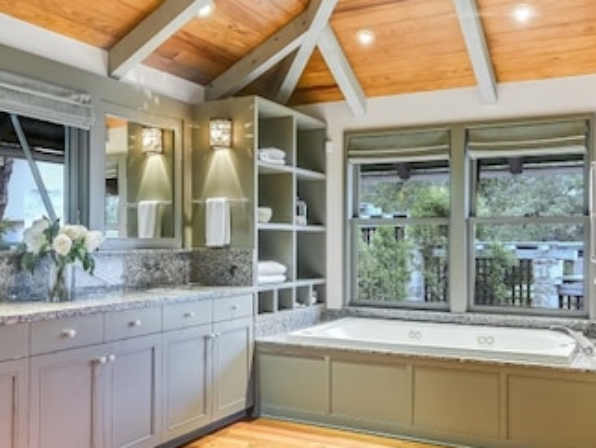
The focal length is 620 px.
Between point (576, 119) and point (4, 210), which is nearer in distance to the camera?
point (4, 210)

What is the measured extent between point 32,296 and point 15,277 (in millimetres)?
138

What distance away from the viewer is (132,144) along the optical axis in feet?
14.1

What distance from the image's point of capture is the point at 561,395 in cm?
345

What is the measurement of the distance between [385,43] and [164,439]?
10.2 feet

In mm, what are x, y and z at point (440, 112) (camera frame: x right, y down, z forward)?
(1140, -881, 4992)

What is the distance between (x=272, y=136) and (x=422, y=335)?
1972 millimetres

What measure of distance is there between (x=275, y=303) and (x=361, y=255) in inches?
38.4

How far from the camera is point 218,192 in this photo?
462 cm

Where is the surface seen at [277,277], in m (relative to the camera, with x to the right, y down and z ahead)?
(-0.15, 0.42, 4.75)

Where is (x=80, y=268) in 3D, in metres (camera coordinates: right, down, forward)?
(-1.31, 0.27, 3.75)

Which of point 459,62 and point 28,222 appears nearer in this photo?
point 28,222

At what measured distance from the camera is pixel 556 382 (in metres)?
3.47

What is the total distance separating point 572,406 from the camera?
3.43 metres

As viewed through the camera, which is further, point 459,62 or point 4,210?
point 459,62

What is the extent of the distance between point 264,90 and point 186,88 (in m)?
0.67

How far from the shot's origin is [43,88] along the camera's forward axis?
11.7 feet

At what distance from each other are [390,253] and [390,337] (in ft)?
2.51

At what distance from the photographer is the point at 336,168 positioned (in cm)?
536

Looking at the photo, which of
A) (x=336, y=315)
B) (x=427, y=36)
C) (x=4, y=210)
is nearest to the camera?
(x=4, y=210)

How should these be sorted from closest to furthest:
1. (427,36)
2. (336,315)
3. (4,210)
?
(4,210)
(427,36)
(336,315)

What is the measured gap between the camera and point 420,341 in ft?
14.8

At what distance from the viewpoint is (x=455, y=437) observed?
12.2 feet
